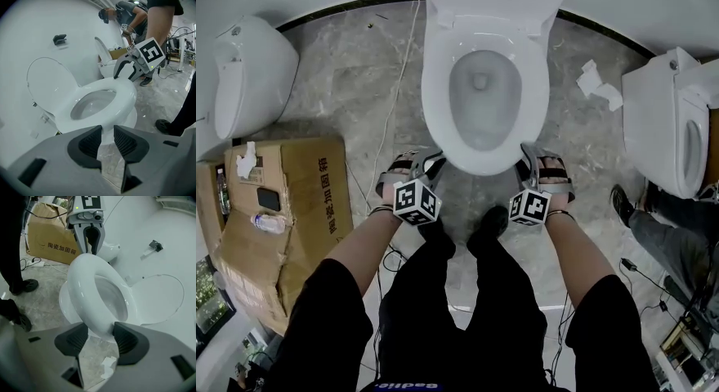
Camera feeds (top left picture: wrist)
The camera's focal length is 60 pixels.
(1) What's the range from the camera to the spot at pixel (75, 62)?
Solution: Approx. 0.826 m.
(2) checking depth order, the spot at pixel (130, 51) or the spot at pixel (64, 79) nearer the camera?
Solution: The spot at pixel (130, 51).
(3) depth from camera for the spot at pixel (146, 49)
Solution: Approx. 0.099 m.
(4) Of the two, the spot at pixel (97, 60) and the spot at pixel (154, 104), which one is farther back?
Solution: The spot at pixel (97, 60).
(5) How far from the spot at pixel (64, 79) is the spot at pixel (146, 49)?
Solution: Approx. 0.556 m.
(6) Next, the distance between the spot at pixel (154, 104) and the spot at pixel (130, 51).
Solution: Approx. 0.774 m.
